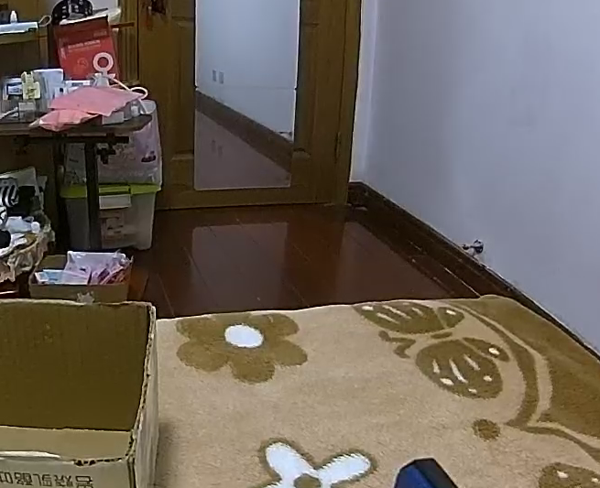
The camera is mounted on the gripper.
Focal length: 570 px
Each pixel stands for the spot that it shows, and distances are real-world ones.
est. distance the spot at pixel (x=293, y=126) to the spot at pixel (x=340, y=250) ... 1.8 feet.
distance from camera to the spot at pixel (x=293, y=126) ... 7.2 feet.
the spot at pixel (x=340, y=250) vs the spot at pixel (x=40, y=236) nearer camera ... The spot at pixel (x=40, y=236).
camera range to the spot at pixel (x=194, y=33) ... 6.1 feet.
the spot at pixel (x=538, y=288)-to-spot at pixel (x=352, y=5) depth gap ... 1.9 feet.
